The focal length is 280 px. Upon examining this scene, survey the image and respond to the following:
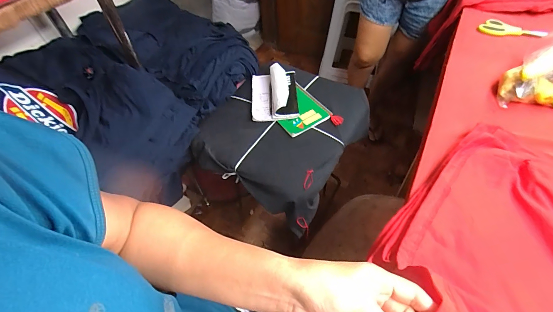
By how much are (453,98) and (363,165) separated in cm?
98.0

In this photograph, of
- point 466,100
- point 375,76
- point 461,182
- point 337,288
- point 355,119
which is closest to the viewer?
point 337,288

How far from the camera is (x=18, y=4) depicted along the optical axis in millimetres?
506

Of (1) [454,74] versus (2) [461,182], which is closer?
(2) [461,182]

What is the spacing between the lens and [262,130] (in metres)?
0.824

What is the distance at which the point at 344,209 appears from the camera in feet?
3.917

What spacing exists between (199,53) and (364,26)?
740 mm

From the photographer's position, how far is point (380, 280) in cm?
24.7

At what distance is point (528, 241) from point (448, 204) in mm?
108

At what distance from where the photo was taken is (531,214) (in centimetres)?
40.8

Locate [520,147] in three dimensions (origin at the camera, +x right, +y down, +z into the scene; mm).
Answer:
(415, -14, 473)

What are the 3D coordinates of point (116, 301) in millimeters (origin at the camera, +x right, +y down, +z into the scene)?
(-107, 97, 186)

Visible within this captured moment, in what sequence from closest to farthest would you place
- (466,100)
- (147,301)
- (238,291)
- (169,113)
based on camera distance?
1. (147,301)
2. (238,291)
3. (466,100)
4. (169,113)

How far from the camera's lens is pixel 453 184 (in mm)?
440

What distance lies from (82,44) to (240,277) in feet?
2.872

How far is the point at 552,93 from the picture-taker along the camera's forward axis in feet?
1.787

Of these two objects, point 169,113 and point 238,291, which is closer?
point 238,291

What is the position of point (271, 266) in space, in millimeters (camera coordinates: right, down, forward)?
(-4, 99, 249)

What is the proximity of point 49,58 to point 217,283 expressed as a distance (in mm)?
834

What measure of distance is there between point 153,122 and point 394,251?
59.9cm

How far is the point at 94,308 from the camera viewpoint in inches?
6.80

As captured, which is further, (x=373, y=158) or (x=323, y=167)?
(x=373, y=158)

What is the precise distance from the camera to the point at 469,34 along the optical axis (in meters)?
0.757
